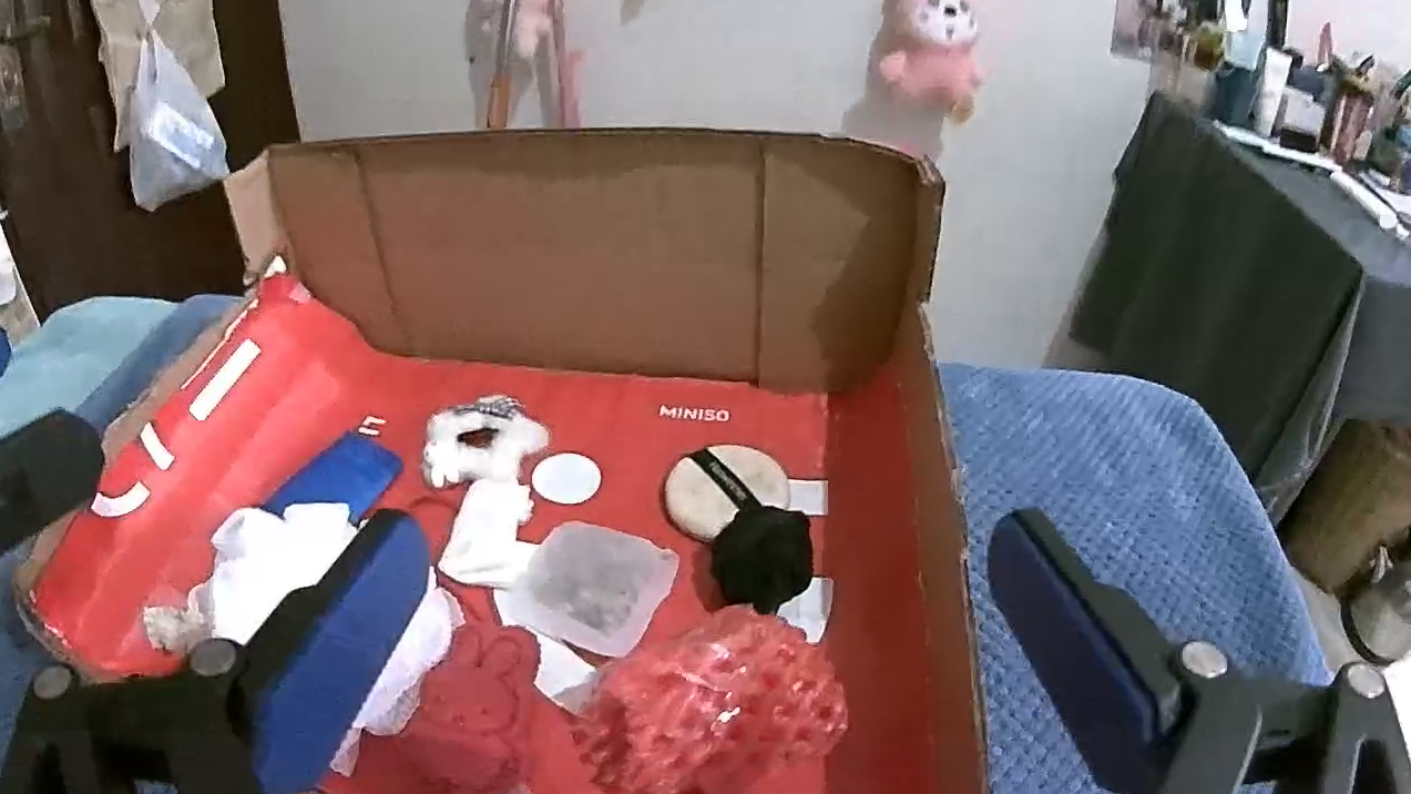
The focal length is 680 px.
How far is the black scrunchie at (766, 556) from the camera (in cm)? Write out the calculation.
Actual size ≈ 3.8 cm
Edges: (709, 562), (812, 558)
Size in pixels = √((812 − 709)² + (562 − 558)²) = 103 px
Depth = focal length × actual size ÷ size in pixels = 680 × 3.8 ÷ 103 = 25.1 cm
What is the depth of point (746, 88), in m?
1.183
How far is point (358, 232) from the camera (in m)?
0.340
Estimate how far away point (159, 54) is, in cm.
85.1
